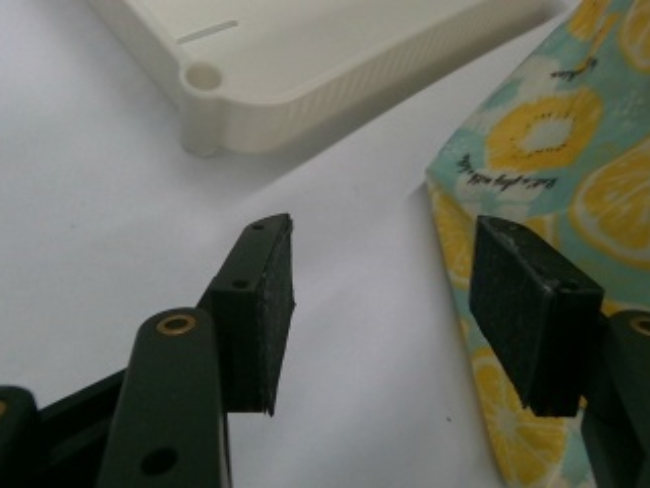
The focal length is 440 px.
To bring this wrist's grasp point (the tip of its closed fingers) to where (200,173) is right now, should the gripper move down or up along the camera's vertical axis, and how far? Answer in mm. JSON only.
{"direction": "up", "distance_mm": 31}

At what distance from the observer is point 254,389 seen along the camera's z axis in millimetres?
75

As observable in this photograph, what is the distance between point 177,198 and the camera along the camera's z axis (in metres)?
0.177

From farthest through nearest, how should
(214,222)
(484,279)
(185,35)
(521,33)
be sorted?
(521,33)
(185,35)
(214,222)
(484,279)

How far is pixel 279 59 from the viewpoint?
0.728ft

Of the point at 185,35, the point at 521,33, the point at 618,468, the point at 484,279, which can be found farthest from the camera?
the point at 521,33

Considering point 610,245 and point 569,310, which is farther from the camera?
point 610,245

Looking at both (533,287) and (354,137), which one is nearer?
(533,287)

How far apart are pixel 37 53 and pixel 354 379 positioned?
0.615ft

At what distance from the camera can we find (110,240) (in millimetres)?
163

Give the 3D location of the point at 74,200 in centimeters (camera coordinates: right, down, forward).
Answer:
(-9.3, -1.6, 16.6)

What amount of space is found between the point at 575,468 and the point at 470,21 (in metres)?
0.219

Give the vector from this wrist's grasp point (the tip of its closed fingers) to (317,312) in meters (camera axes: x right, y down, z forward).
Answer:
(-0.016, 0.025, 0.062)

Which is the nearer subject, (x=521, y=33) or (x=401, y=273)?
(x=401, y=273)

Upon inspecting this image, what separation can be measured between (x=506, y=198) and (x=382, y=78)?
0.097 m

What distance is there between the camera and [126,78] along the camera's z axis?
0.195 meters

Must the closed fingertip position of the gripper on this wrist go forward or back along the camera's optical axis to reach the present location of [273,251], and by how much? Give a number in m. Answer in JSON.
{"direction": "back", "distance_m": 0.023}

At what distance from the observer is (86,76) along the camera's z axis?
0.190 meters

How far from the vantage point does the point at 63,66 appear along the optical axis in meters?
0.189

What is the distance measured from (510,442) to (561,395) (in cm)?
9.1

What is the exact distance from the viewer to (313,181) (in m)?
0.199

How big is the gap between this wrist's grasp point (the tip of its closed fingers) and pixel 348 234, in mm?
80

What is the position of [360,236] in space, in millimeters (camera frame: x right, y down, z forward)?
(16, -3, 193)

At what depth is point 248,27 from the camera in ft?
0.738

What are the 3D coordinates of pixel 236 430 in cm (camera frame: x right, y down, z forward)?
(-2.9, 6.2, 14.8)

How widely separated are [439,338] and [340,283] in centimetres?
4.7

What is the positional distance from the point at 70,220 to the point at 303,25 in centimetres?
15.5
